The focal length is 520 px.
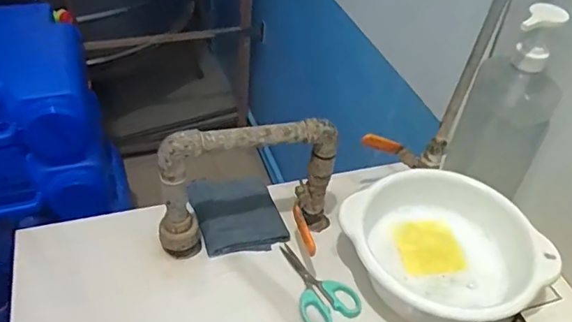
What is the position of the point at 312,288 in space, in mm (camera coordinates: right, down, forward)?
(31, 146, 593)

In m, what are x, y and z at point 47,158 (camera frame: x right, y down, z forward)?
(-0.512, -0.006, 1.120)

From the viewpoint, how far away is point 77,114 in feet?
3.52

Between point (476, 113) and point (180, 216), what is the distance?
0.37 m

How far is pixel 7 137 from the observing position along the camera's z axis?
3.555 feet

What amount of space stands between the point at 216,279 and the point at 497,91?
0.40 metres

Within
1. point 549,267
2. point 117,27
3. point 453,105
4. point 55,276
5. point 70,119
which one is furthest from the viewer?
point 117,27

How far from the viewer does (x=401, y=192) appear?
654mm

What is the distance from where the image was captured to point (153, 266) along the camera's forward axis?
616mm

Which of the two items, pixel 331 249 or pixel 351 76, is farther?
pixel 351 76

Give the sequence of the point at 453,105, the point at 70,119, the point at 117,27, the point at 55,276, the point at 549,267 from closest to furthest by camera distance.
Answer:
the point at 549,267, the point at 453,105, the point at 55,276, the point at 70,119, the point at 117,27

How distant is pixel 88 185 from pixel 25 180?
0.418 feet

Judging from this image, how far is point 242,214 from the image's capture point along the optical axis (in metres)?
0.65

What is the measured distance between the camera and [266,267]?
2.012ft

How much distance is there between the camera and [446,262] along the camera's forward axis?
60.0cm

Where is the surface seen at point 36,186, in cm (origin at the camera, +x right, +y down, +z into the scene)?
(-53.7, 5.4, 112.4)

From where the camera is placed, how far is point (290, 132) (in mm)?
554

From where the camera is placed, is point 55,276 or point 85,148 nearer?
point 55,276

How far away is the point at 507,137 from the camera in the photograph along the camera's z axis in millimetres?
624

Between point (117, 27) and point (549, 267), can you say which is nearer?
point (549, 267)

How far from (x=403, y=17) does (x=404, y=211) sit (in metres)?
1.17

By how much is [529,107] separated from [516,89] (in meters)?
0.03

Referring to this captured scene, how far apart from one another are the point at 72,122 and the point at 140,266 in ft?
1.84
